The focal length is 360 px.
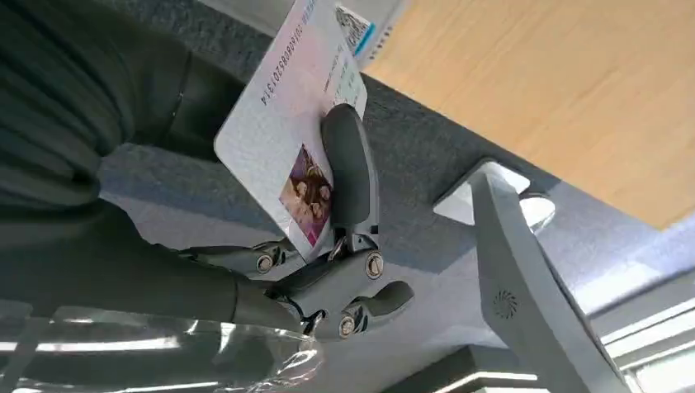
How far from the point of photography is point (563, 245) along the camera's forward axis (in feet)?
6.726

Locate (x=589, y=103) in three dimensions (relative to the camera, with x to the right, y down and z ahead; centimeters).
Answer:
(19.9, -7.6, 29.1)

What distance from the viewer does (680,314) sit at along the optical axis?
2835mm

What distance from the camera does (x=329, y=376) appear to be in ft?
10.254

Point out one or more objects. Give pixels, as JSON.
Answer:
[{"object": "white card", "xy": [280, 131]}]

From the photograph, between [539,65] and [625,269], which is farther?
[625,269]

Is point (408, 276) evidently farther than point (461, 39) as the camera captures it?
Yes

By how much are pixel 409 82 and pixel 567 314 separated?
3.975ft

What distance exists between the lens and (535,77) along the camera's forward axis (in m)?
0.267

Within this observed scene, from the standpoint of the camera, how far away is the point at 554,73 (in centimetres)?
26.6

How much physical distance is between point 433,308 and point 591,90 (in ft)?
7.628

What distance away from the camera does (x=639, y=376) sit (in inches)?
120.77

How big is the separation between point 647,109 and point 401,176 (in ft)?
3.672

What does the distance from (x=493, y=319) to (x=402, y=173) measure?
0.615 meters

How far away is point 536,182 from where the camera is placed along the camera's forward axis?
158.3cm

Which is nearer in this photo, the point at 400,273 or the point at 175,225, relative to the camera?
the point at 175,225

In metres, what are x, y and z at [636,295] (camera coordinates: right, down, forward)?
(2.306, 0.788, 2.802)

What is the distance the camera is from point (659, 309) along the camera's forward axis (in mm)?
2694
